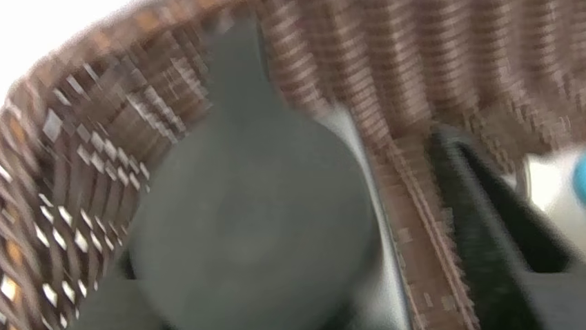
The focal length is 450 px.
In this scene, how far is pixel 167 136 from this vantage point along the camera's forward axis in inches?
6.74

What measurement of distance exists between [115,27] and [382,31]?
8.7 cm

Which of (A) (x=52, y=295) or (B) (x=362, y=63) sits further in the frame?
(B) (x=362, y=63)

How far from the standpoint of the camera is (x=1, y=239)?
12.4 centimetres

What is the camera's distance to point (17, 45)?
146mm

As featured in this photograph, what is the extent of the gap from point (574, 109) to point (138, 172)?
0.18 metres

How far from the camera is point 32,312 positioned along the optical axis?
11.8 centimetres

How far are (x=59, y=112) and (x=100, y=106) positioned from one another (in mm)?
13

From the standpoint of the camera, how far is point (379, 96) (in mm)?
181

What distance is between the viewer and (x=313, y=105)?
17.6 cm

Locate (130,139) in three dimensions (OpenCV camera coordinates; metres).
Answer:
(-0.059, -0.009, 0.161)

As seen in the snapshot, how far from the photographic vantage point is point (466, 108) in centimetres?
19.8

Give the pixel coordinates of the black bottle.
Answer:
(254, 244)

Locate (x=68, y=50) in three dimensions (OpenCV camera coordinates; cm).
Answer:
(-7.2, -3.7, 14.0)

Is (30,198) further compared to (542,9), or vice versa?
(542,9)

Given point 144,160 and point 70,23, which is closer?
point 70,23

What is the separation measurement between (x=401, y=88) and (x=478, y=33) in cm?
3.4

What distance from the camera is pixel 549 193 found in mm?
147
